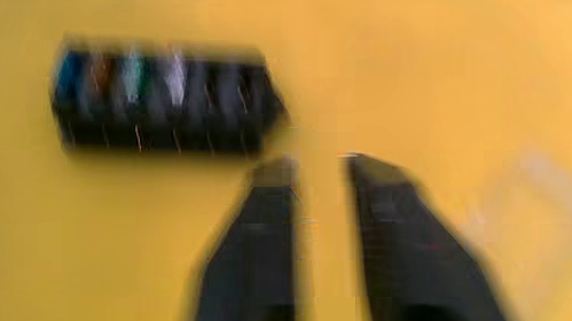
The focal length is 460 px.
Do you know how wide the black fuse box located at (140, 98) is? Round it. Reply in plain English.
The black fuse box located at (140, 98): about 2 inches.
distance from camera to the black fuse box located at (140, 98)? Round it. Reply in plain English.
Estimated at 8 inches.
How long is it, the black fuse box located at (140, 98)? Round it. Reply in plain English.
It measures roughly 4 inches.
